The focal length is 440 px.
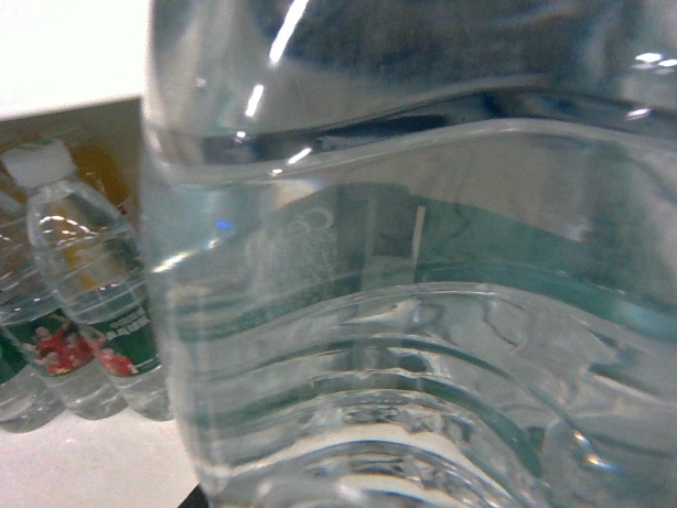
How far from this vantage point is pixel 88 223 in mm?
269

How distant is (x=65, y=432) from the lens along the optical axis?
36.5cm

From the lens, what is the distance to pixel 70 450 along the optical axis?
351 millimetres

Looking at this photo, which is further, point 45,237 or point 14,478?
point 14,478

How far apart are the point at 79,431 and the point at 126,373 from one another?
10.6 centimetres

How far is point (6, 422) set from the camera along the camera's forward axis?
0.36 meters

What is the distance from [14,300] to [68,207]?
0.267 ft

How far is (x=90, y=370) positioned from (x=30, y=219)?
0.13 metres

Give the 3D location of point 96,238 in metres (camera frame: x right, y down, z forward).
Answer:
(-0.146, -0.009, 0.270)

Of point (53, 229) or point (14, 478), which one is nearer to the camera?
point (53, 229)

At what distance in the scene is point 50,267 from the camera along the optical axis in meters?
0.27

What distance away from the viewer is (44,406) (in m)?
0.37

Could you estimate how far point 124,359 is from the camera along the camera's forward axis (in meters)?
0.30

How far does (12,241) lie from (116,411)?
6.43 inches

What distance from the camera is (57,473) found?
335mm

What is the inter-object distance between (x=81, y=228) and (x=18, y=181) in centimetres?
3.9

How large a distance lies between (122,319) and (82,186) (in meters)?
0.09

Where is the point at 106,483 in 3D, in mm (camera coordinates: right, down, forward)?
(-170, 169, 322)

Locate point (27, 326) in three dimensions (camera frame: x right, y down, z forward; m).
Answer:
(-0.209, 0.049, 0.299)

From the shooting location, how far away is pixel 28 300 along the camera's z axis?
0.962 feet
